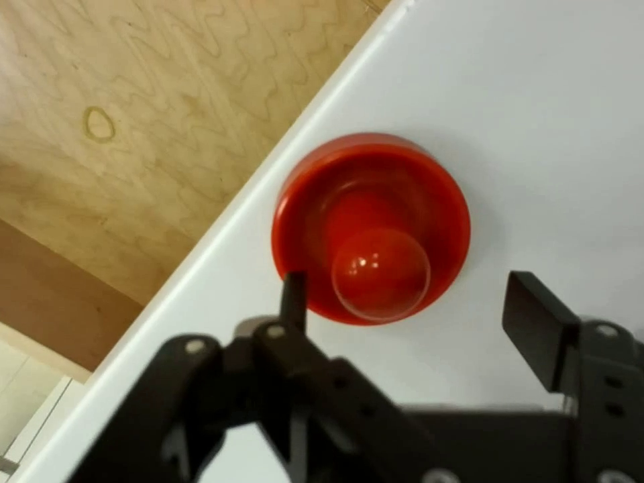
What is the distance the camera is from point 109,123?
1.117ft

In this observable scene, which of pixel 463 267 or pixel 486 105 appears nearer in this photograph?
pixel 486 105

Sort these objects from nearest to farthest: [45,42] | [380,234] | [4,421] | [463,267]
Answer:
[380,234]
[463,267]
[45,42]
[4,421]

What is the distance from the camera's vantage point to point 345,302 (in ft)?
0.53

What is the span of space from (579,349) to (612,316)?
0.426ft

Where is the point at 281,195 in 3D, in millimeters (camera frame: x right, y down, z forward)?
(-15, -17, 184)

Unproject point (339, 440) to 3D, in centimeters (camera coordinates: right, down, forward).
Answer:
(0.3, 3.4, 8.3)

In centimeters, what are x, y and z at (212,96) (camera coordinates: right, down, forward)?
(-7.5, -9.9, 33.7)

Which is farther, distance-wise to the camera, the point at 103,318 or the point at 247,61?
the point at 103,318

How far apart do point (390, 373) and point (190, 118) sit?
0.22 m

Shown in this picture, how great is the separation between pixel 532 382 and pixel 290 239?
0.455ft

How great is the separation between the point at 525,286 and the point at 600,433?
74 mm

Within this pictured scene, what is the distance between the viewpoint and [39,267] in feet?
1.16

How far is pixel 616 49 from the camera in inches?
6.92

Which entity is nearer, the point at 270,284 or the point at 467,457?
the point at 467,457

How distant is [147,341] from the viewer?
8.70 inches

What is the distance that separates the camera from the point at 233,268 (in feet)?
0.68

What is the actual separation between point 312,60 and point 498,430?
0.29 metres

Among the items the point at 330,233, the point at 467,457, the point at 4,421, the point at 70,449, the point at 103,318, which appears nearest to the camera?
the point at 467,457

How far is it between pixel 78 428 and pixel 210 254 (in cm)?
11.9

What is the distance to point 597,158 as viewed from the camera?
19.1 cm

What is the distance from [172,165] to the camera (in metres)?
0.35

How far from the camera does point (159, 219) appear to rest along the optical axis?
371 millimetres
